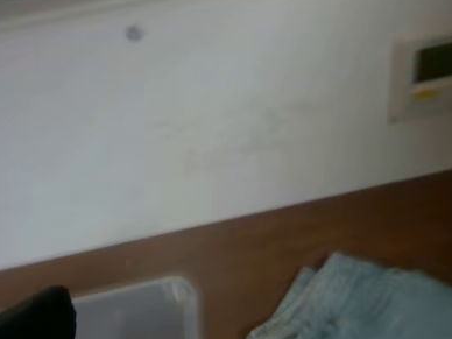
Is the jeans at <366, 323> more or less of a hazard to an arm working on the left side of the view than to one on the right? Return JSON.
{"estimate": "less"}
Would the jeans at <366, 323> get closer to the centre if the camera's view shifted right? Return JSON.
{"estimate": "yes"}
